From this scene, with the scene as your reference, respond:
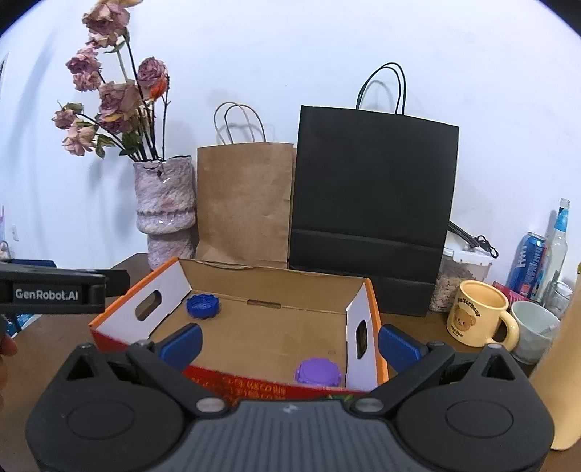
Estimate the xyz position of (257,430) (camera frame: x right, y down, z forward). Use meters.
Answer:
(-0.007, 0.035, 0.048)

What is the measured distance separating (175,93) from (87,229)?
21.30 inches

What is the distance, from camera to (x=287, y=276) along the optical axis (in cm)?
43.2

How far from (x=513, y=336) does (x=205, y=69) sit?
0.762m

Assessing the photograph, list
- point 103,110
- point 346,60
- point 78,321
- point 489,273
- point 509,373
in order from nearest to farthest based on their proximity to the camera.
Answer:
1. point 509,373
2. point 103,110
3. point 78,321
4. point 346,60
5. point 489,273

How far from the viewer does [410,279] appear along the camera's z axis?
1.388 feet

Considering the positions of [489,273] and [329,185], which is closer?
[329,185]

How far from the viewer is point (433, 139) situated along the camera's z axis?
1.104ft

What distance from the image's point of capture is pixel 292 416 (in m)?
0.052

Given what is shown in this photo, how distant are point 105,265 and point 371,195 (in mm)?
823

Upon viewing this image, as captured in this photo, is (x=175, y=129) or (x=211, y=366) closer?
(x=211, y=366)

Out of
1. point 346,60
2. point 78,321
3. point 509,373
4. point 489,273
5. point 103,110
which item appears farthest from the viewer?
point 489,273

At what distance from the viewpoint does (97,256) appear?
0.738m

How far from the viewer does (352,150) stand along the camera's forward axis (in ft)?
1.240

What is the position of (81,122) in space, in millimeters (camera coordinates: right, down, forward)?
(-407, -271, 349)

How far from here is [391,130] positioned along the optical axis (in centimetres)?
35.2

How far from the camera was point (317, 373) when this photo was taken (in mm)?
292

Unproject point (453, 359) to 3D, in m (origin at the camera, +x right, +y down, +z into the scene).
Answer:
(0.057, 0.034, 0.078)

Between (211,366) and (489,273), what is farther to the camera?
(489,273)

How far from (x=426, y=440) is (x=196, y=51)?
2.273 feet

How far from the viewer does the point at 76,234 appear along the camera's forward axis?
72.9 cm

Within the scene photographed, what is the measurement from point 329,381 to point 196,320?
229 mm

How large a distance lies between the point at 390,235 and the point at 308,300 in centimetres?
17.1
